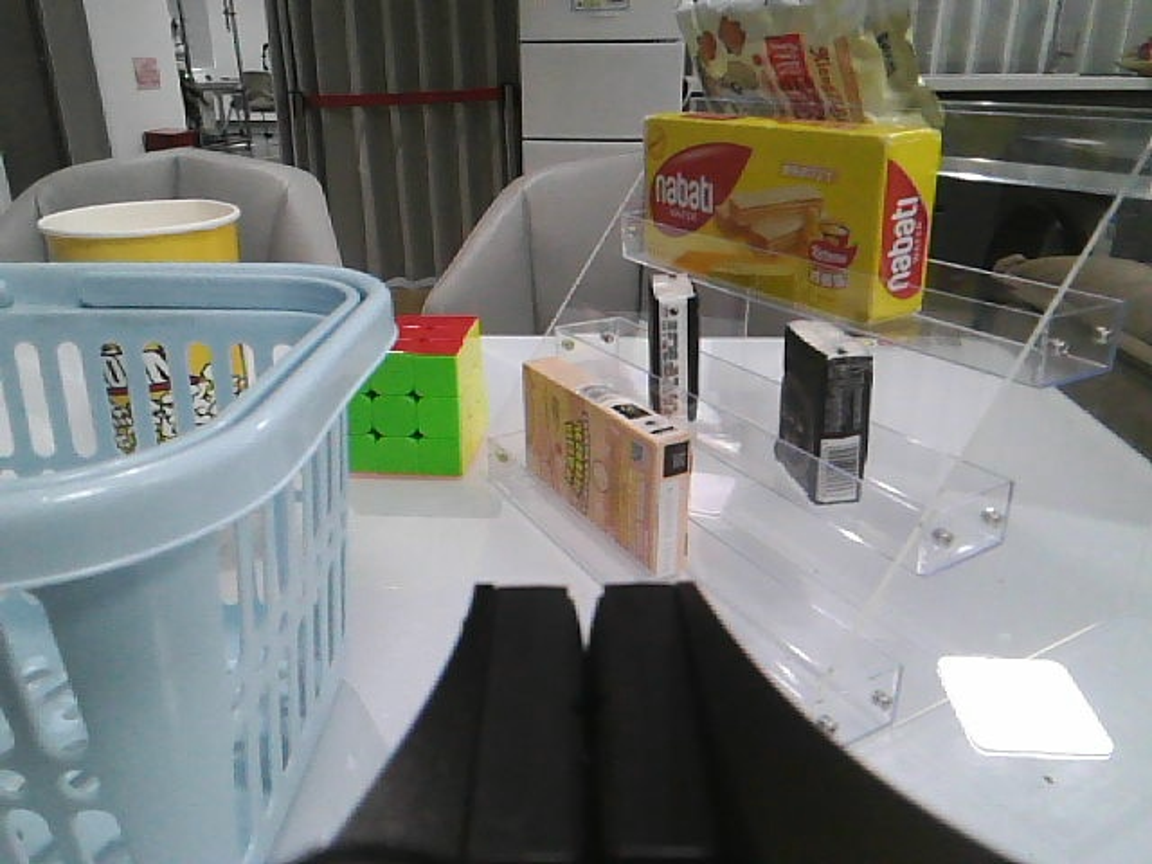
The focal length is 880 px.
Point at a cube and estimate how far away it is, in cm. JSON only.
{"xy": [420, 395], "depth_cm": 59.2}
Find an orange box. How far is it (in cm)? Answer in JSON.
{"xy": [602, 459], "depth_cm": 50.8}
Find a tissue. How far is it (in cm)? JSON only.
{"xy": [823, 411], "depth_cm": 40.4}
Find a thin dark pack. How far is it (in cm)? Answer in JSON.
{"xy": [672, 350], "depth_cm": 49.5}
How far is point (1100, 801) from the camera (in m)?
0.349
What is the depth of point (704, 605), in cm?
10.5
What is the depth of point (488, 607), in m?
0.103
